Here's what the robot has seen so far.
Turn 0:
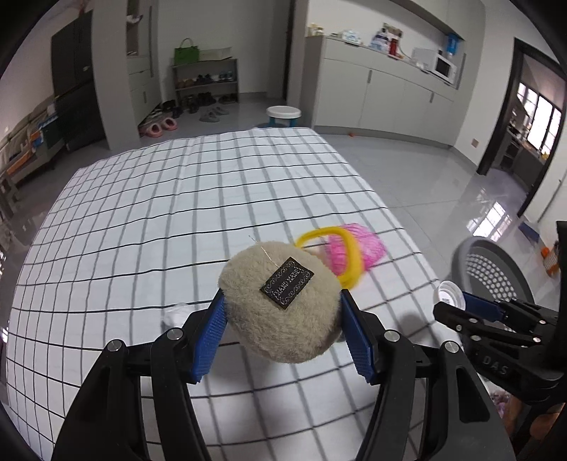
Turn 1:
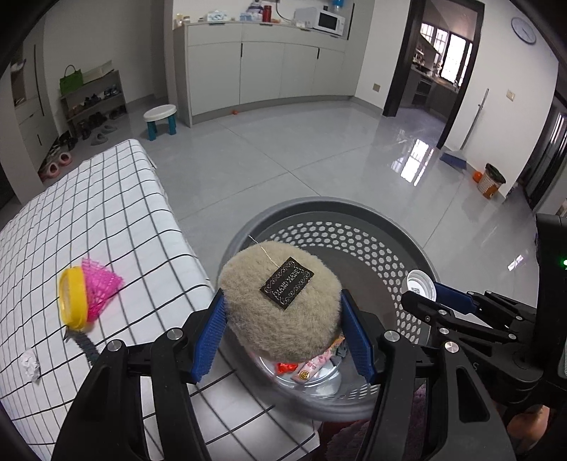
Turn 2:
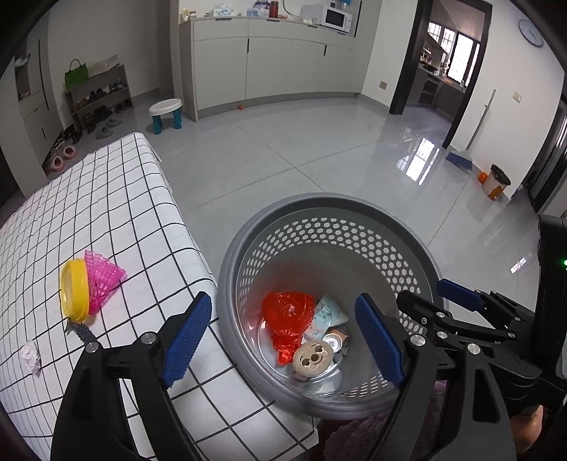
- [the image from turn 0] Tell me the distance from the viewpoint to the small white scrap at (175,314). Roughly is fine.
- 164 millimetres
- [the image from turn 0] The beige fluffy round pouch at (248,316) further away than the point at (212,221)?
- no
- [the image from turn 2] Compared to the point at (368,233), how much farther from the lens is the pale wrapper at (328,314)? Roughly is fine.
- 95 millimetres
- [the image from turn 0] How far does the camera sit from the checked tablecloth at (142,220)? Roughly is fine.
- 268 millimetres
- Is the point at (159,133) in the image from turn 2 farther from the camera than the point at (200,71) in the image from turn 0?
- no
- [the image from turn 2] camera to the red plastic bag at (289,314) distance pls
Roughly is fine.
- 349 millimetres
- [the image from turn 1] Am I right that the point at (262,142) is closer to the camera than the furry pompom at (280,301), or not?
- no
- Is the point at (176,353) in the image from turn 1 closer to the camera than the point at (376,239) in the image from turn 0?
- yes
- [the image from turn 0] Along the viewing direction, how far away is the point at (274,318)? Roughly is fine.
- 100 millimetres
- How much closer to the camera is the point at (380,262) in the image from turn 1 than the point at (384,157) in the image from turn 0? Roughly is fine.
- 1148 millimetres
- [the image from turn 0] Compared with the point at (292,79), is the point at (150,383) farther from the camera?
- no
